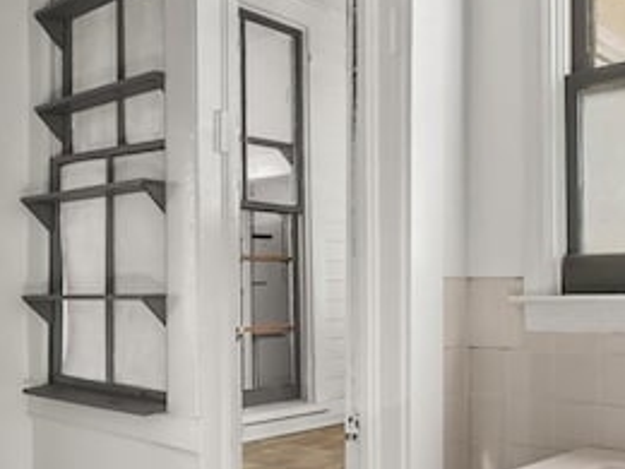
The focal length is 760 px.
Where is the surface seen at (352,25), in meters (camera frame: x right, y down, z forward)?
(0.10, -0.46, 1.73)

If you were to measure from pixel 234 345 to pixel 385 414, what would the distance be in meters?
0.96

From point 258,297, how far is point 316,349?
1.23ft

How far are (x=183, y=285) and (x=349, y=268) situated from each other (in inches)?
37.3

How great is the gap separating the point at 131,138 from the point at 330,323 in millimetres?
1312

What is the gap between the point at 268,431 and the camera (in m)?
3.41

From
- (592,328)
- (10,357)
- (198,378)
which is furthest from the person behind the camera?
(10,357)

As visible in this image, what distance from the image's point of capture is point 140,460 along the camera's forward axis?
2.59 meters

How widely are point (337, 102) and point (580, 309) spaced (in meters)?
2.27

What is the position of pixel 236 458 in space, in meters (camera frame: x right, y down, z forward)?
(-0.23, 0.71, 2.40)

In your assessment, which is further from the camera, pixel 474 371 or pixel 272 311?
pixel 272 311

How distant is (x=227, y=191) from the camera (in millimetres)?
2504

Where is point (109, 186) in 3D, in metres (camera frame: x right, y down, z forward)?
(-0.67, -0.15, 2.72)

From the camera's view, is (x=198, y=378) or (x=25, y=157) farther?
(x=25, y=157)

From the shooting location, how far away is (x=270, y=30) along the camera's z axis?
3.40 metres

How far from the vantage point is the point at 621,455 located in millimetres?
1496

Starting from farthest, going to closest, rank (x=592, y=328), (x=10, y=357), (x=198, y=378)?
(x=10, y=357), (x=198, y=378), (x=592, y=328)

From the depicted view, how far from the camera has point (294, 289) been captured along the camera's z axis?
3559 mm

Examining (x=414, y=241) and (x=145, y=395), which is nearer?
(x=414, y=241)

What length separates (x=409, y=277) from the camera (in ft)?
5.23

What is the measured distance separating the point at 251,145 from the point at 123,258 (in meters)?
0.80

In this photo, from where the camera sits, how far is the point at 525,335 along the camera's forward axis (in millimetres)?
1688

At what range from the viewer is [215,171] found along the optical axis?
2484mm
